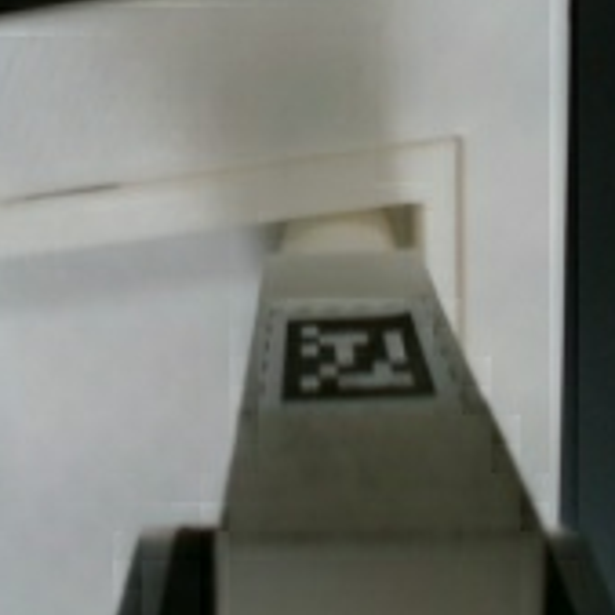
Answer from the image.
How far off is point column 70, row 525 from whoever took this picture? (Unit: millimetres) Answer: About 166 mm from the camera.
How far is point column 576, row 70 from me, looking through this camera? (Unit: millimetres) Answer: The camera is 137 mm from point column 576, row 70.
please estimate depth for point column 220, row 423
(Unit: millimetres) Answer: Maybe 158 mm.
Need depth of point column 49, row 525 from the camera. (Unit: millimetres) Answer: 167 mm.
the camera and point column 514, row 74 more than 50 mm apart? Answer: yep
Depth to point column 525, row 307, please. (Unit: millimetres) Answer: Point column 525, row 307 sits about 119 mm away.
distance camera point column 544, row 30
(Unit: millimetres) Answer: Depth: 109 mm.
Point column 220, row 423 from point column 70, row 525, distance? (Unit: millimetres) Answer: It comes to 47 mm.
